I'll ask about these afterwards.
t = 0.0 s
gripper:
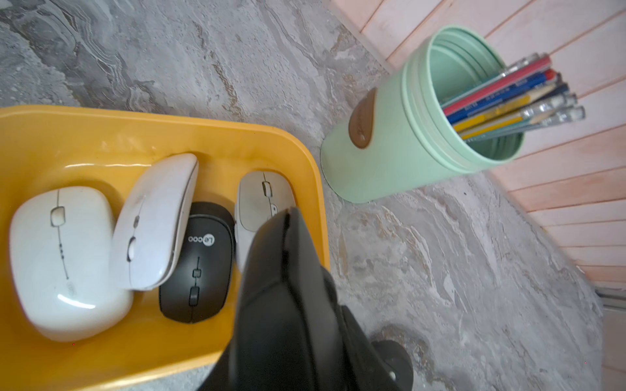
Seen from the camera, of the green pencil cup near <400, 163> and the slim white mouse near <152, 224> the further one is the green pencil cup.
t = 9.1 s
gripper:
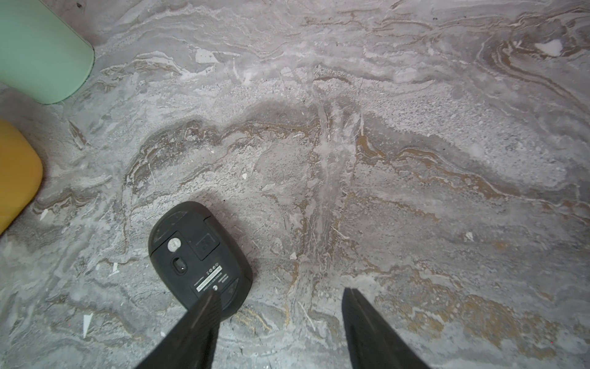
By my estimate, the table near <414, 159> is 19.1 cm from the camera.
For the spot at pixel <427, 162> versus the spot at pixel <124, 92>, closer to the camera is the spot at pixel <427, 162>.
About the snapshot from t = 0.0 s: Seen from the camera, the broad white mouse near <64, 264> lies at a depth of 15.6 cm.
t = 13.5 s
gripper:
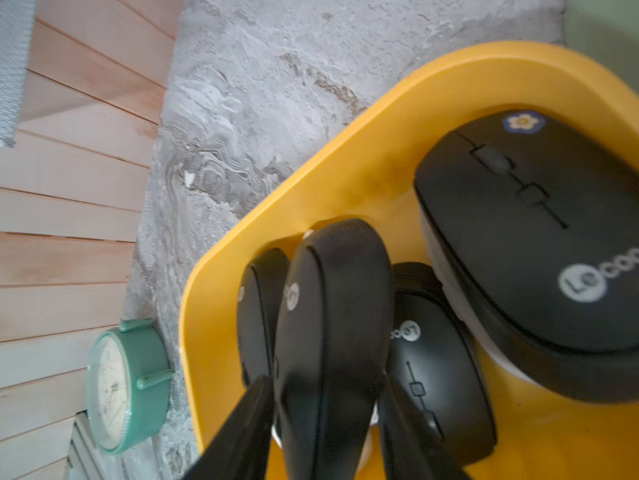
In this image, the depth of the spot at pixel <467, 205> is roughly 9.6 cm.
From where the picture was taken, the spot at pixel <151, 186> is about 38.2 cm away.
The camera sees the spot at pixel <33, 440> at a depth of 42.0 cm.
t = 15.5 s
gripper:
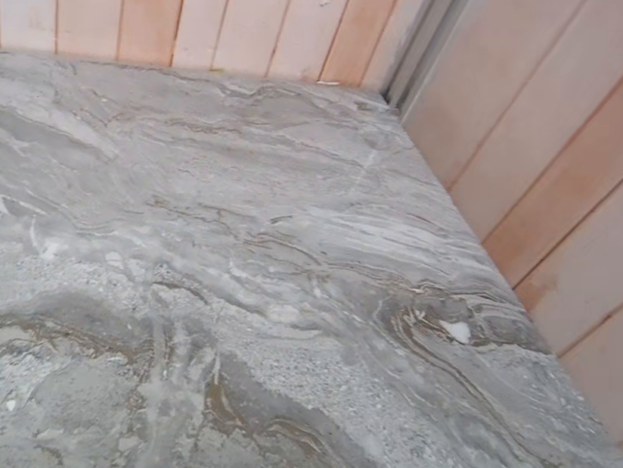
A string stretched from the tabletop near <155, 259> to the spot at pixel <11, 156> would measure 15.7 cm.
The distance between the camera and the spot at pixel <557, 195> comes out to 53.8 cm.
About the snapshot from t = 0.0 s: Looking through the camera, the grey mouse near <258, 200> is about 21.0 cm away.
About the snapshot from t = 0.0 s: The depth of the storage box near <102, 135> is 17.3 cm.
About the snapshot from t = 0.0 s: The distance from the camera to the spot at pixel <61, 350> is 14.8 cm.
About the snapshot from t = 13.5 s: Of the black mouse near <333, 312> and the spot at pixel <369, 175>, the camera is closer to the black mouse near <333, 312>.
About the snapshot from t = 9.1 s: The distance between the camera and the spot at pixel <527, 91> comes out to 19.2 cm.
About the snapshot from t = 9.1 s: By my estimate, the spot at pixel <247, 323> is 17.6 cm from the camera.
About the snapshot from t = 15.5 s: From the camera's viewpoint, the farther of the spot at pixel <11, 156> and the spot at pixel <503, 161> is the spot at pixel <503, 161>.
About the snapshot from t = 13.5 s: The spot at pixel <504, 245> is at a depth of 8.5 cm.
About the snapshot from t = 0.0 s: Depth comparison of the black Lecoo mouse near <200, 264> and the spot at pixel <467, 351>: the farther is the spot at pixel <467, 351>.
